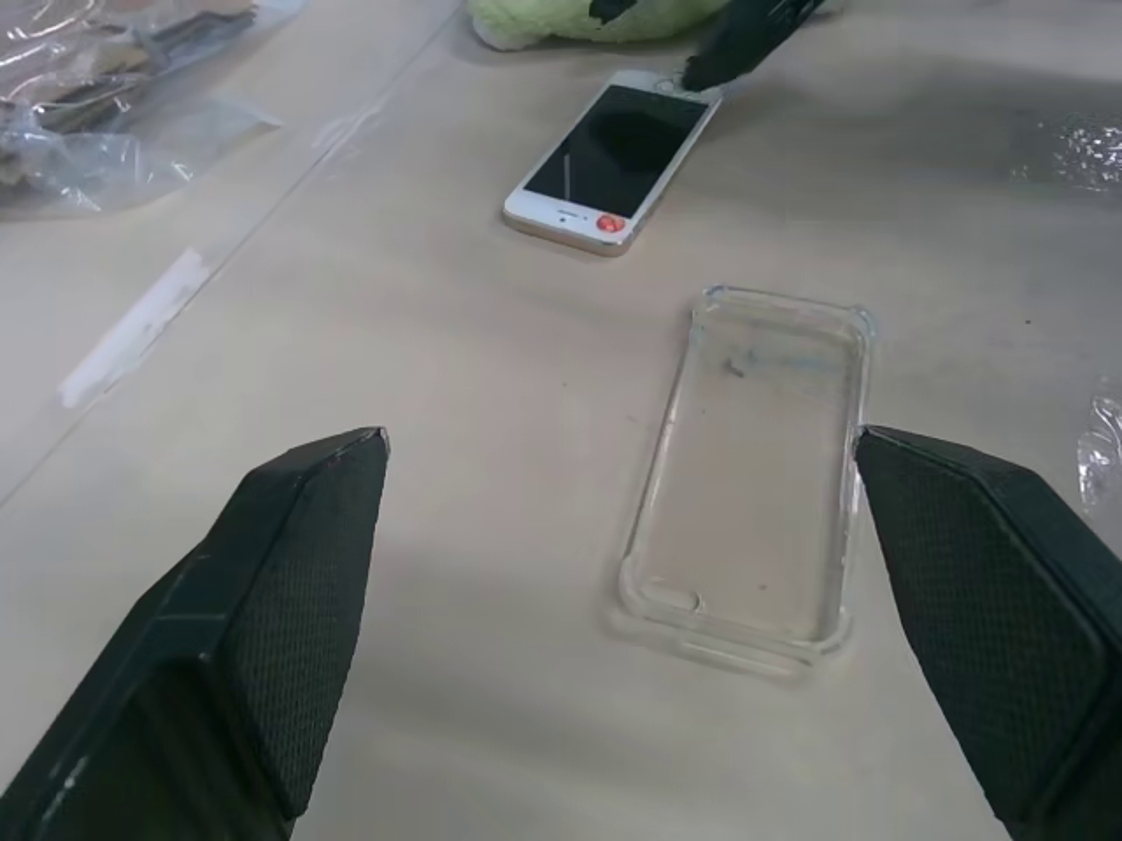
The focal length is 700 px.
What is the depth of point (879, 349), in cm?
23.1
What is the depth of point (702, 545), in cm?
19.5
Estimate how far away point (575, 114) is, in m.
0.323
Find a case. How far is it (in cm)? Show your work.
Pixel: (752, 475)
Opposite edges: (651, 463), (855, 498)
Size in the image = sqrt((855 - 651)^2 + (498 - 463)^2) = 207 px
Real size: about 6.0 cm
Distance = focal length * real size / size in the image = 700 * 6.0 / 207 = 20.3 cm
